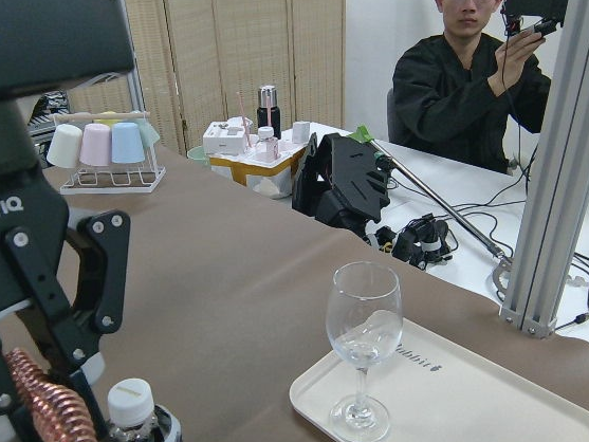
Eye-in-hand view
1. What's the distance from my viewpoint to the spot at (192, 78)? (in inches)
Depth: 79.6 in.
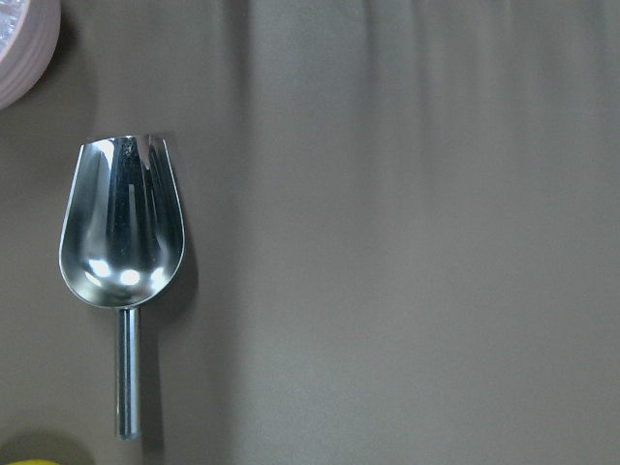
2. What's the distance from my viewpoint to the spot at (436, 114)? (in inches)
Depth: 15.2 in.
